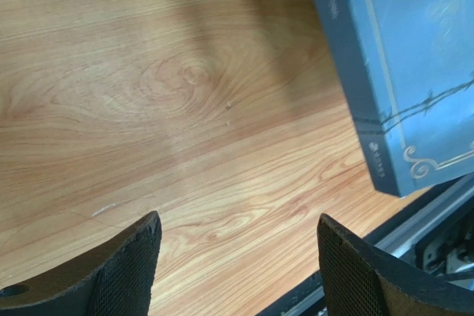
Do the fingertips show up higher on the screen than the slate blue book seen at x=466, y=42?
No.
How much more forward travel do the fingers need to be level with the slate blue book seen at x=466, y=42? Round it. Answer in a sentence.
Moving straight along its axis, the tool tip reaches the level of the slate blue book seen at x=466, y=42 after 6 centimeters.
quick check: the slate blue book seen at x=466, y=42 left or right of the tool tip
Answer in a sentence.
The slate blue book seen at x=466, y=42 lies to the gripper's right.
